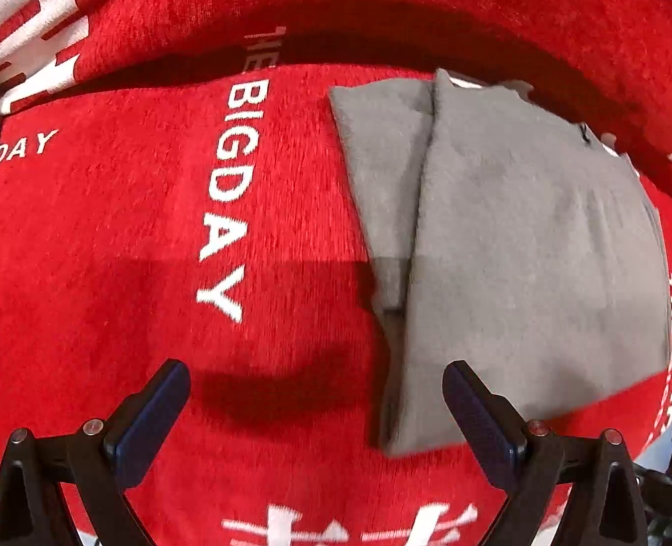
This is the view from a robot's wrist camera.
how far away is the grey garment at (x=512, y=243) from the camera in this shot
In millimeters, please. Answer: It's 193 mm away.
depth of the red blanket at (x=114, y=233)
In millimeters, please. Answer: Maybe 184 mm.
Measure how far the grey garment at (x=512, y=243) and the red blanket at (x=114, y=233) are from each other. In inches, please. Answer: That's roughly 11.4 in.
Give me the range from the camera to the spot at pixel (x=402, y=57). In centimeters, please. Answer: It's roughly 22.5 cm from the lens.
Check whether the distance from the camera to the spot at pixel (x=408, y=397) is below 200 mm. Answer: Yes.
